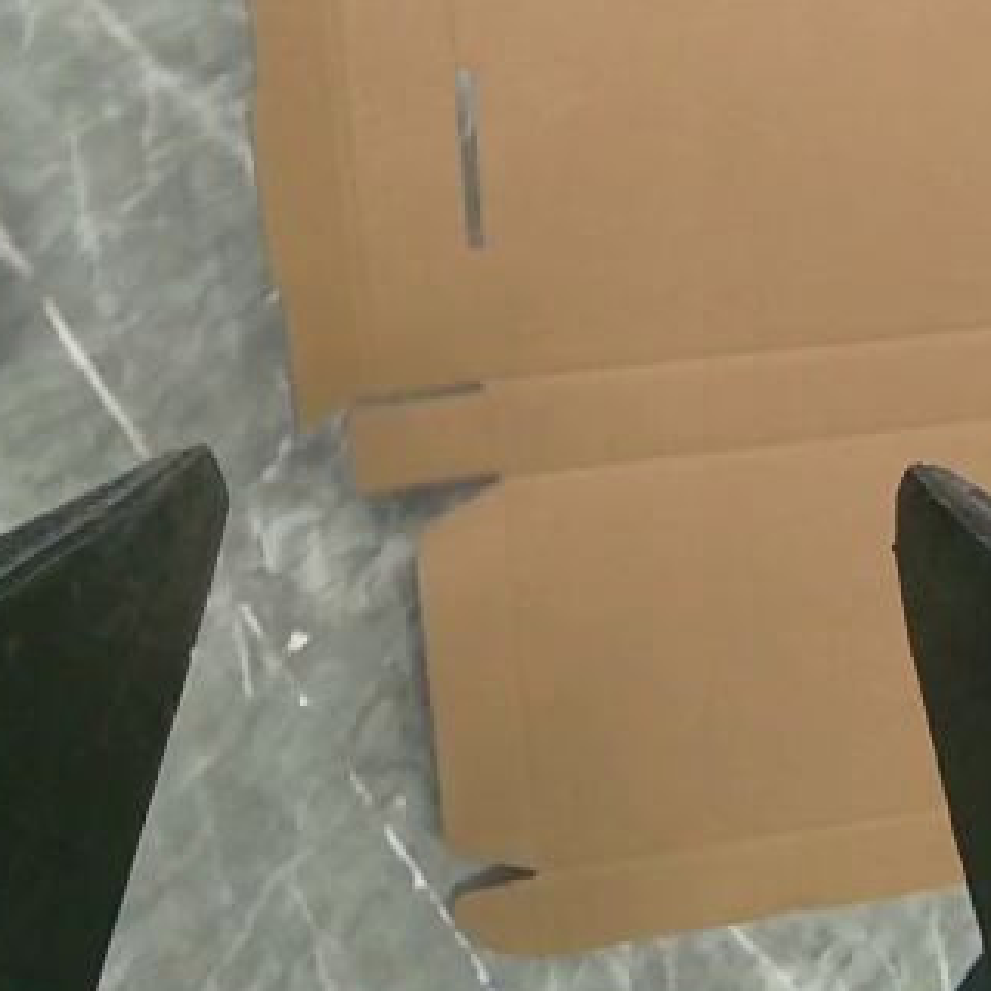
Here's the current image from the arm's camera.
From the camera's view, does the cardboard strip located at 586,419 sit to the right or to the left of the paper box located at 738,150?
left
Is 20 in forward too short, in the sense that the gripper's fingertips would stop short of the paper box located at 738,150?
no
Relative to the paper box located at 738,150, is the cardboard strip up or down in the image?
down
